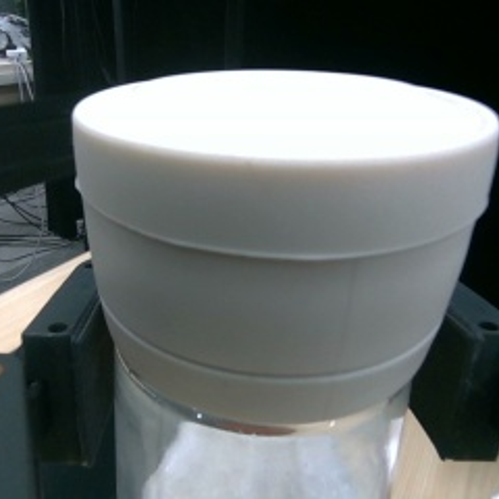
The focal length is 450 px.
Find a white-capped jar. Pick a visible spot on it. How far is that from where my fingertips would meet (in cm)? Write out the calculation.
Where the fingertips would meet: at (257, 275), depth ~ 11.2 cm
White-capped jar: at (285, 258), depth ~ 5.1 cm
Ahead = object depth - fingertip depth = 5.1 - 11.2 = -6.1 cm
Right of the fingertips ~ -0.3 cm
Down from the fingertips ~ -0.6 cm
Distance = sqrt(ahead**2 + right**2 + down**2) = sqrt((-6.1)**2 + (-0.3)**2 + (-0.6)**2) = 6.1 cm
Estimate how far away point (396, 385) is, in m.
0.068
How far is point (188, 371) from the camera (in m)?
0.062
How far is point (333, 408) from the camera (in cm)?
6.3
